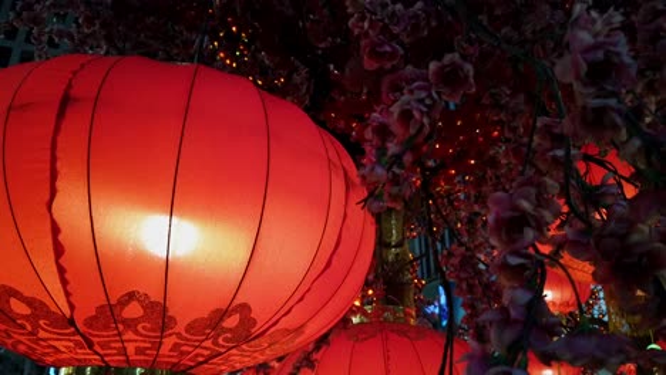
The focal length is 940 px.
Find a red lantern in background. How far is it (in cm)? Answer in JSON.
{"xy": [602, 172], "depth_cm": 418.3}
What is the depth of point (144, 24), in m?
4.66
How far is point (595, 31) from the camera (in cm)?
233.7
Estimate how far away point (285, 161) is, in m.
3.22
